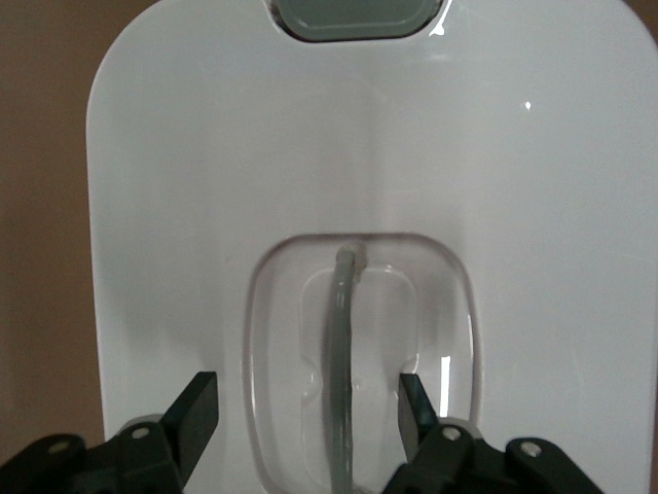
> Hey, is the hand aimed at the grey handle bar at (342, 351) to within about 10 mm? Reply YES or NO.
NO
